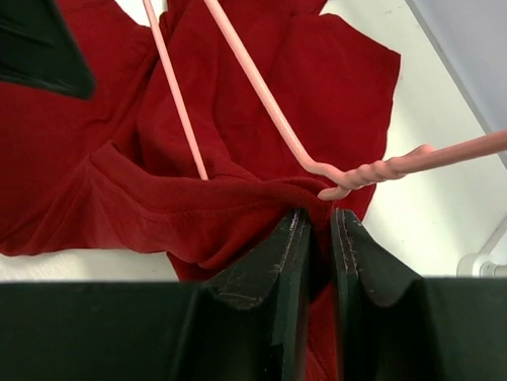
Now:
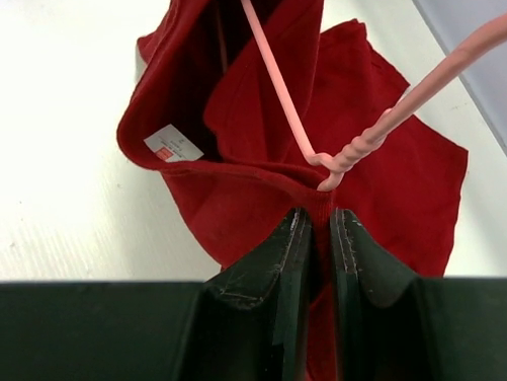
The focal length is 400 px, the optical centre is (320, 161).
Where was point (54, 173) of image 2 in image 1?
out of view
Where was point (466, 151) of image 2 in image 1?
[398, 55]
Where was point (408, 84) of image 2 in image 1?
out of view
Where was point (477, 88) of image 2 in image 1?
out of view
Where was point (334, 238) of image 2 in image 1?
on the gripper
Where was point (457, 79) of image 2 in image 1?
out of view
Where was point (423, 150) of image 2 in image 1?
[352, 56]
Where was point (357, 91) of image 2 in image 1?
out of view
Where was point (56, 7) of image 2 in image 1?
out of view
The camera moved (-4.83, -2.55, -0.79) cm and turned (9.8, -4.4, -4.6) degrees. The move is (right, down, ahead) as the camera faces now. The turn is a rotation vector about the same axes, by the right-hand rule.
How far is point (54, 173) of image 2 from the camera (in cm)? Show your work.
Match in image 1: out of view, so can't triangulate
Depth ≈ 34.5 cm
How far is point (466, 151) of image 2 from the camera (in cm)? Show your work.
Match in image 1: (398, 55)
Lens distortion: small
With the camera's turn undone = (398, 55) rotated by (-9.8, 4.4, 4.6) degrees = (433, 132)
Disparity in x = 433 − 466 = -33 px
Pixels from centre = 433 − 320 = 113 px
Depth = (focal length × move right − pixels from centre × move ahead) / disparity = (400 × (-4.83) − 113 × (-0.79)) / (-33) = (-1932 − (-89.27)) / (-33) = -1842.73 / (-33) = 55.8 cm
